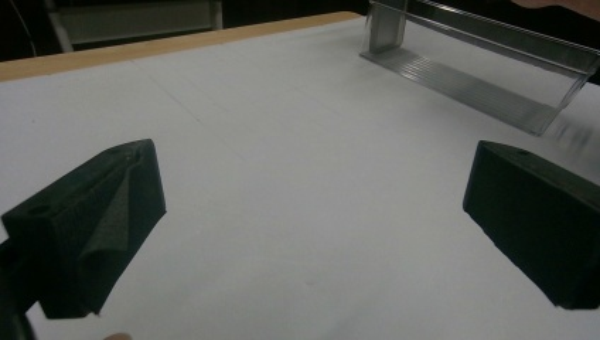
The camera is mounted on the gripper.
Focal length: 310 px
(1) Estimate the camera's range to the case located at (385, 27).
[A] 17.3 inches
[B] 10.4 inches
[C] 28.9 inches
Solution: A
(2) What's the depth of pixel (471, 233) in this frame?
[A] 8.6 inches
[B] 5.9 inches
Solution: A
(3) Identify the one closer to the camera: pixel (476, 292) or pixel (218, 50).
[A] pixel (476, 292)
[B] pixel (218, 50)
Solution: A
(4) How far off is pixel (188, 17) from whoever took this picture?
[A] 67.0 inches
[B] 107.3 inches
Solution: A
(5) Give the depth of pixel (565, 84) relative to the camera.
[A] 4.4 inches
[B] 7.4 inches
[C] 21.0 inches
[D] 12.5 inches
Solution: D
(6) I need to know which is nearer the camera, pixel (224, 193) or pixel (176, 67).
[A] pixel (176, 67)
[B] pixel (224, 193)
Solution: B
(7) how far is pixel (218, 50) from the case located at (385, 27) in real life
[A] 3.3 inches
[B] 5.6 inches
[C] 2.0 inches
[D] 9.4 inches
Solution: D
